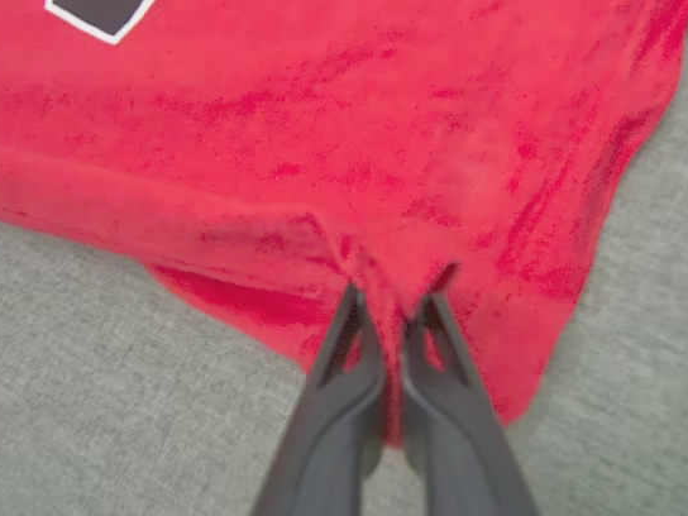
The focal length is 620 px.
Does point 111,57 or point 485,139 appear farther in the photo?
point 111,57

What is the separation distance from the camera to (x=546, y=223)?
0.468ft

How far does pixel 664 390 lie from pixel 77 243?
0.493ft

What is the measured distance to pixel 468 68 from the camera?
161 millimetres

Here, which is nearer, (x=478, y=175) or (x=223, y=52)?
(x=478, y=175)

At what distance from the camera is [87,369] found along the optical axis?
0.160 meters

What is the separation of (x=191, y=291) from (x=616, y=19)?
13.2cm

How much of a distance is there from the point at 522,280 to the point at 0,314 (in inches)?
5.39

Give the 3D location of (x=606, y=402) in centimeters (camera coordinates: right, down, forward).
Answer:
(5.7, 3.2, 13.2)

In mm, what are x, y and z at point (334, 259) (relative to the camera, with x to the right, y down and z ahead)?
(-2, 0, 145)

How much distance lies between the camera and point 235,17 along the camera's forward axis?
0.181 metres

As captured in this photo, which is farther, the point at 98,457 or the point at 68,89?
the point at 68,89

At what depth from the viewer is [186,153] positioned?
16.9 cm

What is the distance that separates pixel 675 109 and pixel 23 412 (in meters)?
0.183

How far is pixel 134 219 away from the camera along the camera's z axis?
0.163m

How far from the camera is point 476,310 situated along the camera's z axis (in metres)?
0.137

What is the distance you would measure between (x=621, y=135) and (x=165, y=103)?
12.2 centimetres

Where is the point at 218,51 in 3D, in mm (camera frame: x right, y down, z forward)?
(-36, -59, 177)

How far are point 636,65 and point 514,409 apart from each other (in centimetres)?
9.3

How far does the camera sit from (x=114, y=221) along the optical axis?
165 millimetres

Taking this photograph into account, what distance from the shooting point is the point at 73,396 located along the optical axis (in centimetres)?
16.0
